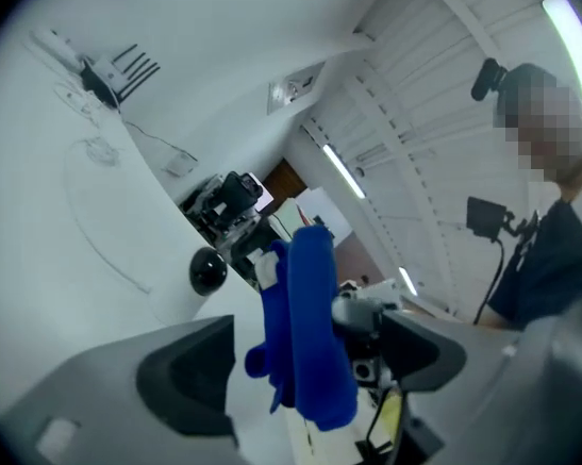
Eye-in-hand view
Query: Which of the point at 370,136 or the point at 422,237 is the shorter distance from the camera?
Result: The point at 370,136
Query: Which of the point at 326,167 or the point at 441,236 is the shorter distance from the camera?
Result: The point at 441,236
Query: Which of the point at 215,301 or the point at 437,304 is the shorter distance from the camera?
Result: The point at 215,301
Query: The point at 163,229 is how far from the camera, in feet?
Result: 1.0ft
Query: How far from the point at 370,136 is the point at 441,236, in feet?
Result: 6.6ft
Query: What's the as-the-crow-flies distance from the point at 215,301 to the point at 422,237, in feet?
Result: 11.4ft
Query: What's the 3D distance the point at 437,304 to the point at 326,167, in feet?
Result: 15.3ft
